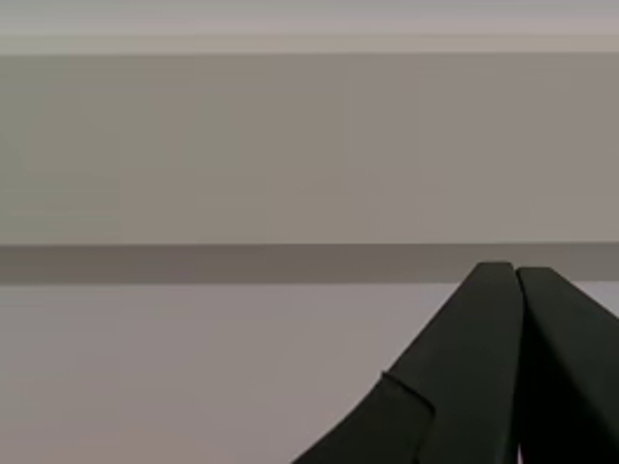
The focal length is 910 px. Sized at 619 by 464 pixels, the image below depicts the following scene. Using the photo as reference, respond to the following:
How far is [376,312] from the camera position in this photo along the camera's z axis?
0.42 meters

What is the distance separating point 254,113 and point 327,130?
0.100ft

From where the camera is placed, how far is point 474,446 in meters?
0.06

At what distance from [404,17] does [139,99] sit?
0.11 meters

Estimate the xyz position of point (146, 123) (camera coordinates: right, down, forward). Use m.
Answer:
(-0.066, -0.046, 0.387)

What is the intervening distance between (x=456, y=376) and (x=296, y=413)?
37.9 centimetres

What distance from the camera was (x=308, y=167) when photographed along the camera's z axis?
39.4 centimetres

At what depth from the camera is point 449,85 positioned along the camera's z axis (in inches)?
14.12

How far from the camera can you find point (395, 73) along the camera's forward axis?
359 millimetres

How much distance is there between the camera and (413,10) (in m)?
0.35

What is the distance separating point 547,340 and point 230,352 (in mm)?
364

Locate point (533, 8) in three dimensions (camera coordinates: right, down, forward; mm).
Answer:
(89, -89, 348)

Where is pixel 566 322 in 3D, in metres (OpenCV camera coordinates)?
(0.024, 0.009, 0.085)

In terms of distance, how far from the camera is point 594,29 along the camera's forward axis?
0.35 meters

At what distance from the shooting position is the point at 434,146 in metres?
0.38

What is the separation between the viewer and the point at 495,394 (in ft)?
0.23
